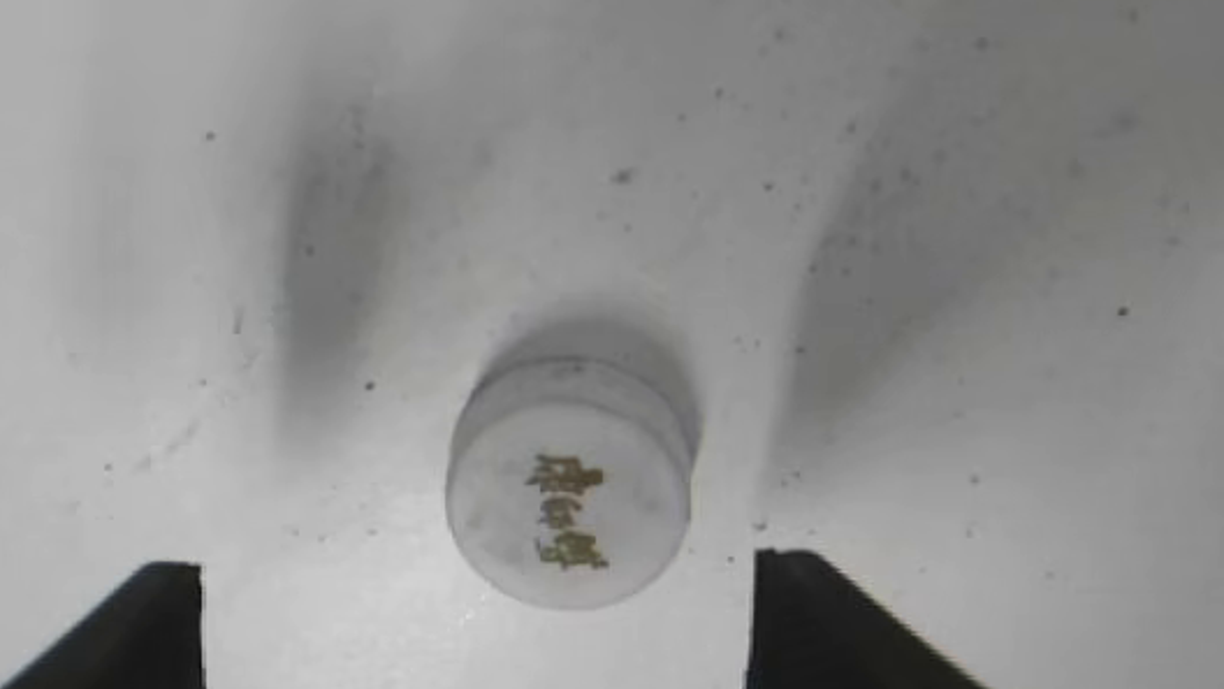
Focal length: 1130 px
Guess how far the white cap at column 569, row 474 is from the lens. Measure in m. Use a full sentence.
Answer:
The depth of the white cap at column 569, row 474 is 0.129 m.
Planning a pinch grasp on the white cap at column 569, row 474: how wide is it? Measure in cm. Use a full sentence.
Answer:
The physical width of the white cap at column 569, row 474 comes out to 2.8 cm.
